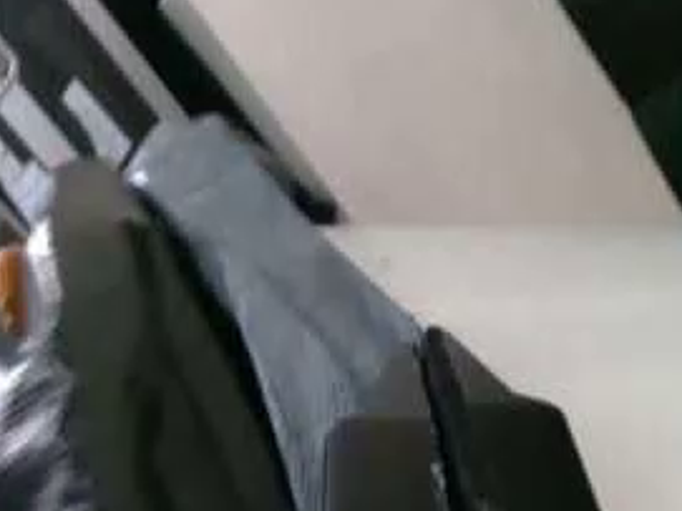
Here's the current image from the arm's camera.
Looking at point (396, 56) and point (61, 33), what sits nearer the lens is point (396, 56).
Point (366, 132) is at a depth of 73.8 cm.
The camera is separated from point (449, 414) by 11.9 cm.
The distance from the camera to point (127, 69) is 119.4 cm.
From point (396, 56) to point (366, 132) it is 10.3 cm.
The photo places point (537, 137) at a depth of 59.5 cm.
